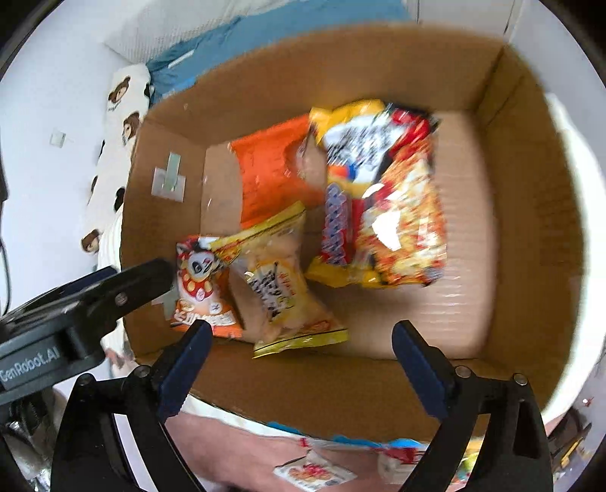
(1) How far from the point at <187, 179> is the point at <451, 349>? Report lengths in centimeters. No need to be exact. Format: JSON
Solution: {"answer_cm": 31}
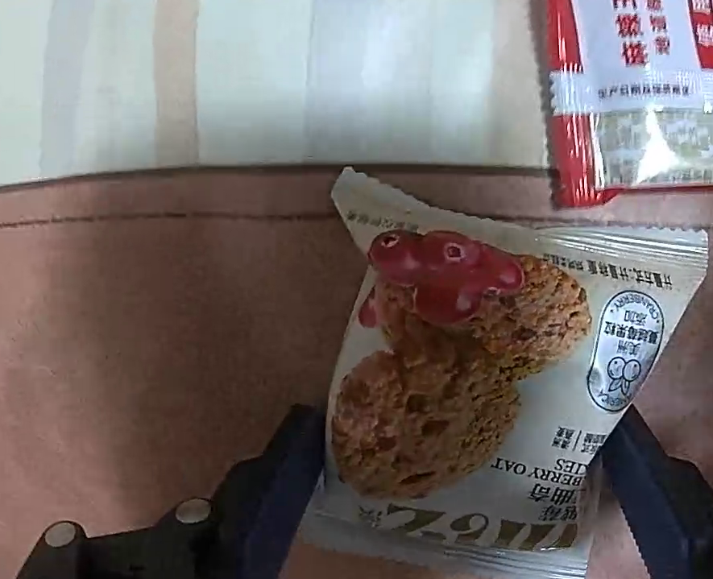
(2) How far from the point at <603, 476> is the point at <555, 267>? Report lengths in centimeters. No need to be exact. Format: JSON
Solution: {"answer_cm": 5}
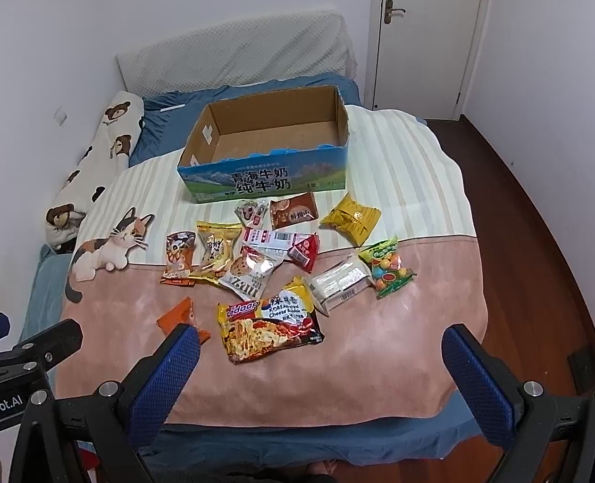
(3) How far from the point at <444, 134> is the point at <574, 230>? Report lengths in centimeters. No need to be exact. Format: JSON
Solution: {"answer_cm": 126}
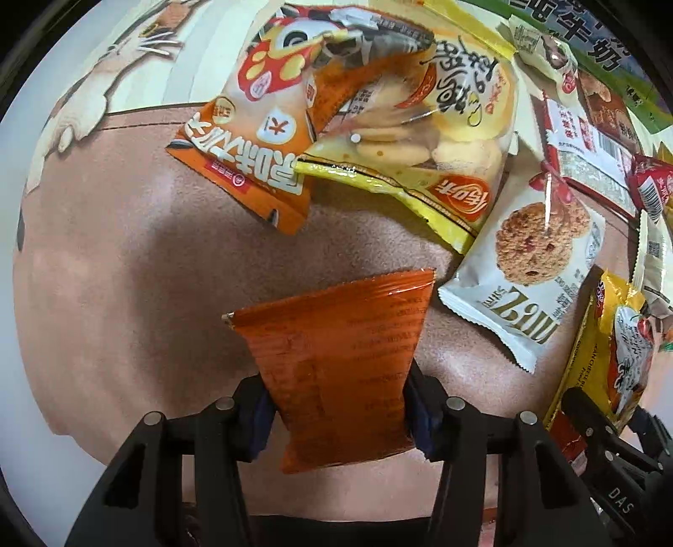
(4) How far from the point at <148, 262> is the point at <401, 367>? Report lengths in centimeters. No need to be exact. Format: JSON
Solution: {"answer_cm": 15}
